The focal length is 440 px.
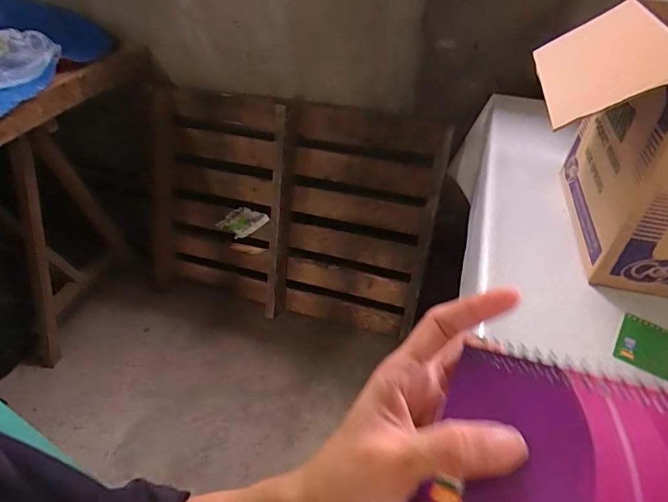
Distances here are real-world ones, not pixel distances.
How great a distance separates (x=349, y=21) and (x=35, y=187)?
101.4cm

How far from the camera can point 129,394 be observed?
52.41 inches

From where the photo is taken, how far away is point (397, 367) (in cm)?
22.2

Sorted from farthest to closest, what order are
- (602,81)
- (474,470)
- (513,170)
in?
(513,170) → (602,81) → (474,470)

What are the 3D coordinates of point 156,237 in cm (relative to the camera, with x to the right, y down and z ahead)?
(-65.5, -4.9, 163.6)

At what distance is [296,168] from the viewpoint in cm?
138.8

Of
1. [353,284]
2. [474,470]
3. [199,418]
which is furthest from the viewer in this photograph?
[353,284]

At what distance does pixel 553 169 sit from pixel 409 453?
738 mm

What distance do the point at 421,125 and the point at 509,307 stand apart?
1058mm

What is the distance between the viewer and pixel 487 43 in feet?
3.39

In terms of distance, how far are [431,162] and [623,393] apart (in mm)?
1123

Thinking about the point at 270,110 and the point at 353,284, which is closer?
the point at 270,110

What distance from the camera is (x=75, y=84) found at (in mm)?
1167

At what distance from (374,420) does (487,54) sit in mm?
1060

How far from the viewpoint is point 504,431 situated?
0.18 m

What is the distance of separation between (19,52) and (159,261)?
2.548 feet

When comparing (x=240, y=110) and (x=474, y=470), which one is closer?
(x=474, y=470)

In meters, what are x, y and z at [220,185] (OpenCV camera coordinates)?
(-0.378, -0.219, 1.482)

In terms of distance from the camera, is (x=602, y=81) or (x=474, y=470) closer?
(x=474, y=470)

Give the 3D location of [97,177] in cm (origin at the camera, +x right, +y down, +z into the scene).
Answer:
(-84.3, -26.2, 158.8)

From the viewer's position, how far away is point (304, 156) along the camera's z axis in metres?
1.36

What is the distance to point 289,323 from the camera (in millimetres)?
1541

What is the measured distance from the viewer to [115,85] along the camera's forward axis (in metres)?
1.27
